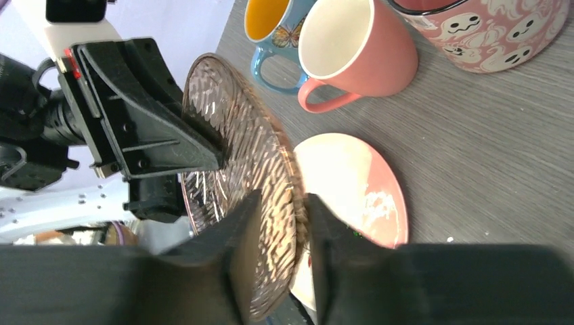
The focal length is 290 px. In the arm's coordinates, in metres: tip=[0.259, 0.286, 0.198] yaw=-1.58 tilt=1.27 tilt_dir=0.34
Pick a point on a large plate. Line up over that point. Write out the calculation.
Large plate: pixel (220, 98)
Spot straight below the gripper: (431, 212)
Gap right in the image ≈ -0.040 m
Gap up in the image ≈ 0.063 m
Image right, in the arm's axes = (cos(yaw), sin(yaw)) = (cos(-1.58), sin(-1.58)) = (-0.009, -1.000)
Image up, in the arm's axes = (-sin(yaw), cos(yaw)) = (1.000, -0.009)
Move = gap right · image right + gap up · image up = -0.040 · (-0.009, -1.000) + 0.063 · (1.000, -0.009) = (0.063, 0.039) m
Goal = tip + move = (0.259, 0.286) + (0.063, 0.039) = (0.322, 0.325) m
Distance to move = √(0.063² + 0.039²) = 0.074 m
Lined up to begin with (within 0.02 m)? 0.074 ≥ 0.02, so no
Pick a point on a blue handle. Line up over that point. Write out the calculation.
Blue handle: pixel (262, 54)
Spot straight below the gripper: (431, 212)
Gap right in the image ≈ -0.122 m
Gap up in the image ≈ 0.174 m
Image right, in the arm's axes = (cos(yaw), sin(yaw)) = (cos(-1.58), sin(-1.58)) = (-0.009, -1.000)
Image up, in the arm's axes = (-sin(yaw), cos(yaw)) = (1.000, -0.009)
Move = gap right · image right + gap up · image up = -0.122 · (-0.009, -1.000) + 0.174 · (1.000, -0.009) = (0.175, 0.120) m
Goal = tip + move = (0.259, 0.286) + (0.175, 0.120) = (0.434, 0.406) m
Distance to move = √(0.175² + 0.120²) = 0.212 m
Lined up to begin with (within 0.02 m)? 0.212 ≥ 0.02, so no
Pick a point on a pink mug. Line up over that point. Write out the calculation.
Pink mug: pixel (369, 37)
Spot straight below the gripper: (431, 212)
Gap right in the image ≈ 0.012 m, after correcting for the viewing angle (in raw pixels, the point is left of the landing spot)
Gap up in the image ≈ 0.125 m
Image right, in the arm's axes = (cos(yaw), sin(yaw)) = (cos(-1.58), sin(-1.58)) = (-0.009, -1.000)
Image up, in the arm's axes = (-sin(yaw), cos(yaw)) = (1.000, -0.009)
Move = gap right · image right + gap up · image up = 0.012 · (-0.009, -1.000) + 0.125 · (1.000, -0.009) = (0.125, -0.013) m
Goal = tip + move = (0.259, 0.286) + (0.125, -0.013) = (0.384, 0.273) m
Distance to move = √(0.125² + (-0.013)²) = 0.126 m
Lined up to begin with (within 0.02 m)? 0.126 ≥ 0.02, so no
